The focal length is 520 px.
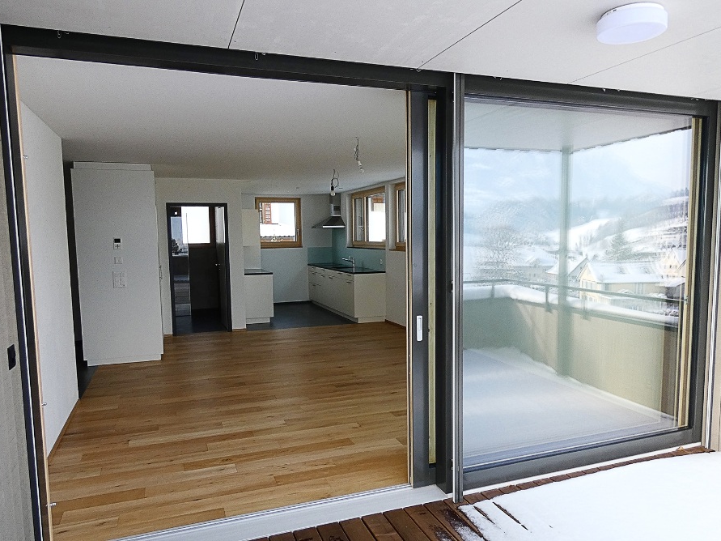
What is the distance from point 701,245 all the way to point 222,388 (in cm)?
407

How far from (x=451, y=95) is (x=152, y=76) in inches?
61.3

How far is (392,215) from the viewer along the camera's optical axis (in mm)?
7898

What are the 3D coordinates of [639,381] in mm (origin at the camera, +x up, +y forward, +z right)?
(-717, 3362, 1812)

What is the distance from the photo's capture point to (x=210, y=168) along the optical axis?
248 inches

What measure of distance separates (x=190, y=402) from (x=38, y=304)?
160 cm

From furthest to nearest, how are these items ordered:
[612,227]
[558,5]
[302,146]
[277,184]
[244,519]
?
[277,184] → [302,146] → [612,227] → [244,519] → [558,5]

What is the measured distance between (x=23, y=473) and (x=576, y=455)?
287 centimetres

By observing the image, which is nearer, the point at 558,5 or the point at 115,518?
the point at 558,5

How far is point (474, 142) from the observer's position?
2.78 meters

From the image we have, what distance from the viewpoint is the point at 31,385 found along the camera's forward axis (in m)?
2.18

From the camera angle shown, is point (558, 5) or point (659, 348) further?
point (659, 348)

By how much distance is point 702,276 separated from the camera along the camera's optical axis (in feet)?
11.0

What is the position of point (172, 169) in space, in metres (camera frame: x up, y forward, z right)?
(1.22, 6.30, -2.26)

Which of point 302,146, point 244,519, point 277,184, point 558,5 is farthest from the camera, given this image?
point 277,184

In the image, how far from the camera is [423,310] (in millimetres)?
2870

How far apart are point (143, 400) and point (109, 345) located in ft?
5.27

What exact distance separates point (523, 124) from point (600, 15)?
99cm

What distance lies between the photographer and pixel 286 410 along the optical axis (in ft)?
14.2

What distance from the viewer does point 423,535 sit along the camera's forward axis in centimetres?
250

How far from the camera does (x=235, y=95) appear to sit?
310cm

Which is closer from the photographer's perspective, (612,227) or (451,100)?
(451,100)

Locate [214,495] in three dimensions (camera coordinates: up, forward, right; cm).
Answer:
(-125, 291, -81)
